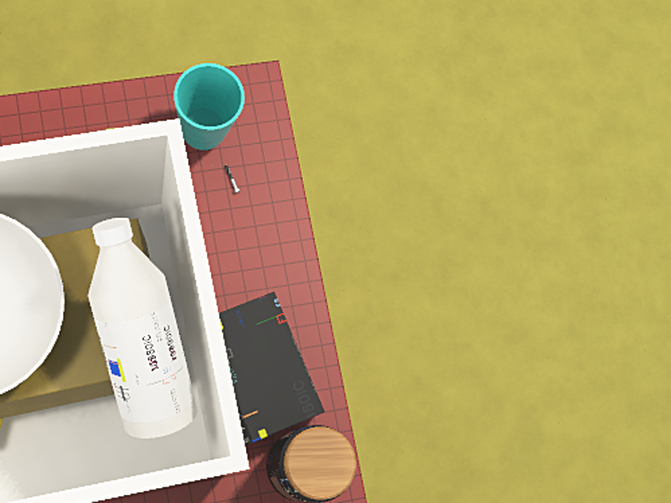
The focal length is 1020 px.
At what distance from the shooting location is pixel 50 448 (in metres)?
0.994

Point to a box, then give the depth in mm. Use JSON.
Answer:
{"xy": [266, 369], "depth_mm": 994}

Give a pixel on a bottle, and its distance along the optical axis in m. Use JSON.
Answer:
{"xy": [139, 336], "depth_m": 0.808}

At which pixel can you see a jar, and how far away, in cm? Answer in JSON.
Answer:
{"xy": [311, 464], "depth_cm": 91.7}

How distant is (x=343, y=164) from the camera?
1934mm

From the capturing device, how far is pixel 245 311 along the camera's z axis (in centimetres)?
100.3

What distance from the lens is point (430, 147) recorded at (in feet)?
6.482

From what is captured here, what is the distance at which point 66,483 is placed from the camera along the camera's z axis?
99.0 centimetres

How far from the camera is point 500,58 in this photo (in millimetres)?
2047

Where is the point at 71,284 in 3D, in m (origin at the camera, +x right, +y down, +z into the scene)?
(-0.235, 0.029, 0.899)

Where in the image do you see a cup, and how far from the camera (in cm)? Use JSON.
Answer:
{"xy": [207, 104], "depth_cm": 109.5}

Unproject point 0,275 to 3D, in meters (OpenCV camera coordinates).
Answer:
(-0.298, 0.021, 0.890)

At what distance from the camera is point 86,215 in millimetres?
1051

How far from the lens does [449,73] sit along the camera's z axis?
2.019 meters
